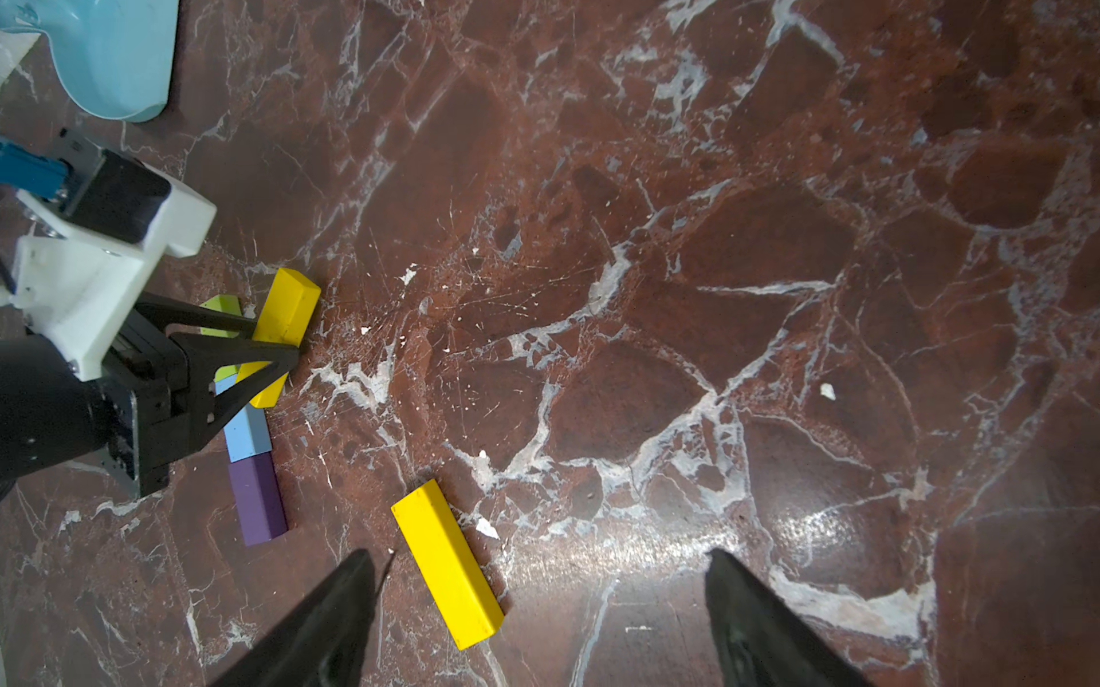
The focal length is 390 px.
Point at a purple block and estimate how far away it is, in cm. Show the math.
Pixel: (261, 513)
Endpoints: (236, 503), (279, 494)
Span in the image = sqrt((279 - 236)^2 + (503 - 494)^2) = 44 px
Actual span: about 3.3 cm
Depth = focal length * actual span / span in the image = 390 * 3.3 / 44 = 29.2 cm
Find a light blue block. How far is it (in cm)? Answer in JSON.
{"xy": [246, 430], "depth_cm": 29.4}
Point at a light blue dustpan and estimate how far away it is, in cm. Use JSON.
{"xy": [112, 39], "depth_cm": 35.9}
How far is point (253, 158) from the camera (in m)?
0.307
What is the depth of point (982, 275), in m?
0.163
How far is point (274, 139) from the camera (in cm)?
29.8
